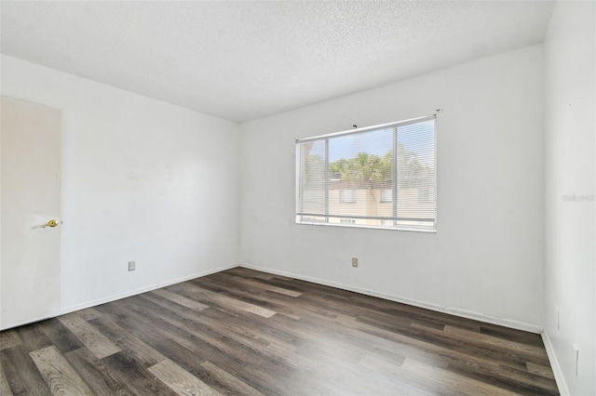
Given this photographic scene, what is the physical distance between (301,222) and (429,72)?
2502mm

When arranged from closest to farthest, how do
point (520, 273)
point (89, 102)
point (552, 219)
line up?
point (552, 219) < point (520, 273) < point (89, 102)

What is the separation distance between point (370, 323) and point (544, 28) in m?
2.88

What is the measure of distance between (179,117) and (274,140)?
1.43 meters

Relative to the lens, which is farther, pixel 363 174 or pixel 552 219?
pixel 363 174

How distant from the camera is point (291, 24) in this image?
82.9 inches

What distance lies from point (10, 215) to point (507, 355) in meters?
4.36

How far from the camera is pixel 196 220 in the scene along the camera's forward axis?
4.20m

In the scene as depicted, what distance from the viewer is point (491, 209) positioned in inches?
102

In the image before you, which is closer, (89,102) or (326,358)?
(326,358)

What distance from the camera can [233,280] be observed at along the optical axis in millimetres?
4027

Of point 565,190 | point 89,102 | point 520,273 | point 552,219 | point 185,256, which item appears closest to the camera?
point 565,190

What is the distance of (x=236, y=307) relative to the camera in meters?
3.04

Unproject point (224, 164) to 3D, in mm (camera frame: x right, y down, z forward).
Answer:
(-1244, -578, 4633)

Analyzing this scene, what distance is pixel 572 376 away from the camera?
4.92 ft

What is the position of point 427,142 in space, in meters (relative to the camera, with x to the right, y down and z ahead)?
(1.42, -0.61, 2.99)

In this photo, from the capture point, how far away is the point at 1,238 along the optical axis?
8.07ft

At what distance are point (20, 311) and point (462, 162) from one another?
14.7ft

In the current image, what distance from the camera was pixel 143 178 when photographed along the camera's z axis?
3566 millimetres

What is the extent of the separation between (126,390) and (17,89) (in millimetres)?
2916

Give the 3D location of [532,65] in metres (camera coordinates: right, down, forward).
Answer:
(2.05, -1.16, 2.39)

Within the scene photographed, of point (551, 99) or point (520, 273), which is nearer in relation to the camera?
point (551, 99)

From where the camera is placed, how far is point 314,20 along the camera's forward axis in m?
2.06
